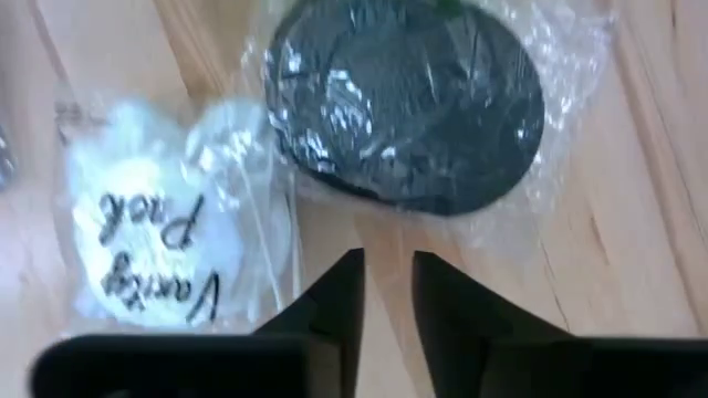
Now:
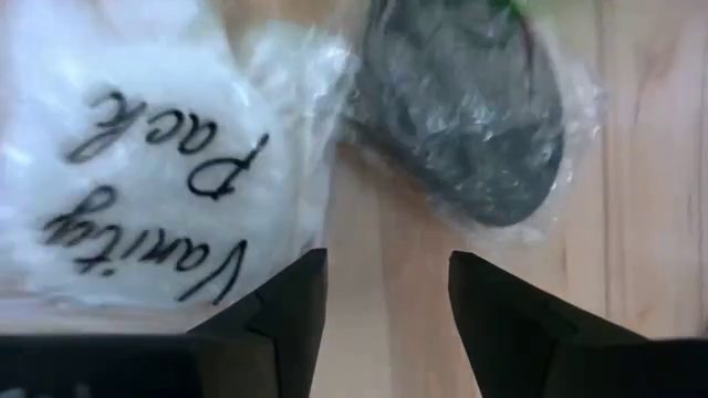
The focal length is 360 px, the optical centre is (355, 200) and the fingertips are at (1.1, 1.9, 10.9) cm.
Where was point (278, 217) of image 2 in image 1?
[234, 253]
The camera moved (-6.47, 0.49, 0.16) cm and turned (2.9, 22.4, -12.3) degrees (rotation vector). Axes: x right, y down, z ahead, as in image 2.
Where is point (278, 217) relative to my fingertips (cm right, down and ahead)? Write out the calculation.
Match in image 1: (234, 253)
Lens distortion: small
With the camera's turn undone = (234, 253) rotated by (-2.9, -22.4, 12.3) degrees = (27, 236)
Parallax in x = 27 - 278 = -251 px
Pixels from centre = 27 - 355 = -328 px
Depth = (focal length * move right - pixels from centre * move ahead) / parallax = (360 * (-6.47) - (-328) * 0.16) / (-251) = (-2329.2 - (-52.48)) / (-251) = -2276.72 / (-251) = 9.1 cm
Right of the camera = (x - centre x) * depth / focal length = (278 - 355) * 9.1 / 360 = -1.9 cm
Down from the camera = (y - centre y) * depth / focal length = (217 - 200) * 9.1 / 360 = 0.4 cm
Offset = (right, down, depth) - fingertips = (-1.9, 0.4, 9.1) - (1.1, 1.9, 10.9) = (-3.0, -1.5, -1.8) cm
Would the fingertips close on that exact spot? no
